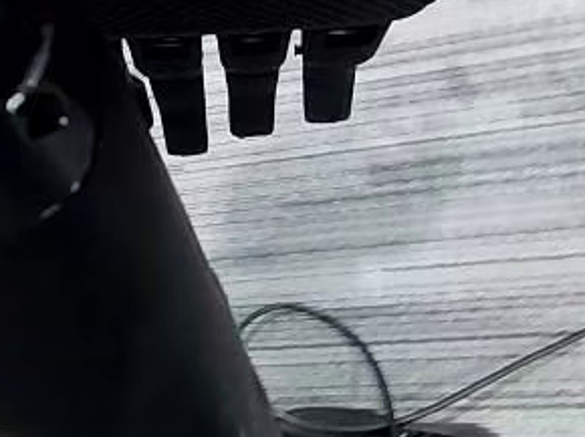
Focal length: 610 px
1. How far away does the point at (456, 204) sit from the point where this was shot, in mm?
It's roughly 563 mm from the lens.
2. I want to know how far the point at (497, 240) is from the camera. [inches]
Depth: 21.7 in.
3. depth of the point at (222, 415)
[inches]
Depth: 4.0 in.
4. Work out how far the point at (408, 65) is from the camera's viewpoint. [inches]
The depth is 23.5 in.
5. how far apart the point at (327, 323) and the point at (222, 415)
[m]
The distance is about 0.456 m.
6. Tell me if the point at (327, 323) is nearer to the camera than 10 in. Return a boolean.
False
